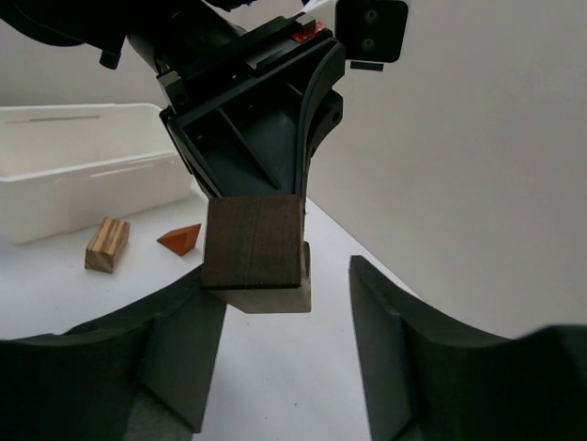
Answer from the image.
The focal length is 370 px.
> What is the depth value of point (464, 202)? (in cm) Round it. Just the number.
51
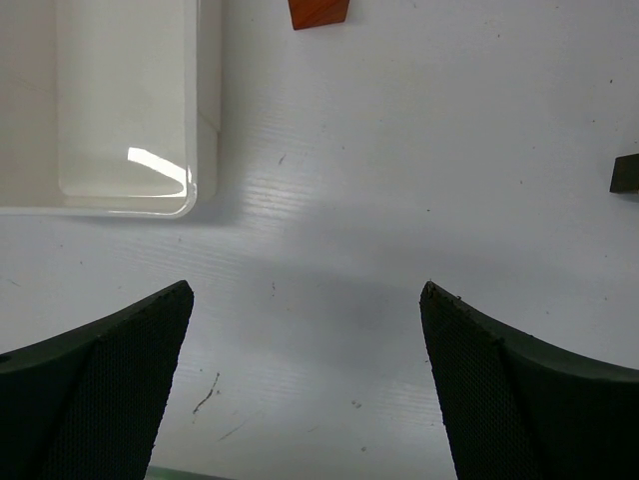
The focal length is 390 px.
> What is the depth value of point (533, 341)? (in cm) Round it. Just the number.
9
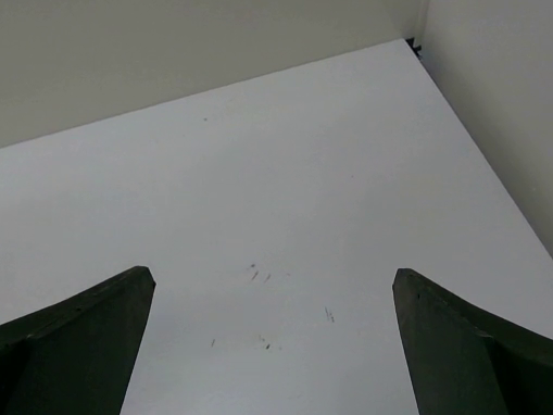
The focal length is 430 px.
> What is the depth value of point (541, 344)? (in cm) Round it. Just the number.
8
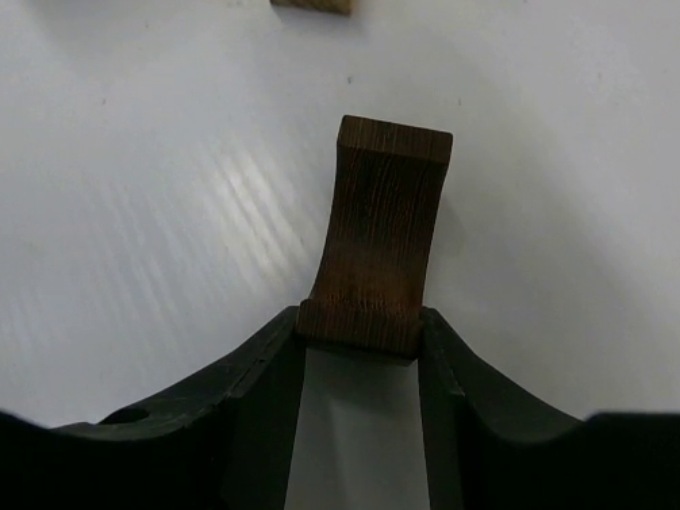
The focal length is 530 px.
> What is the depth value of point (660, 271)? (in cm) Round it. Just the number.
16
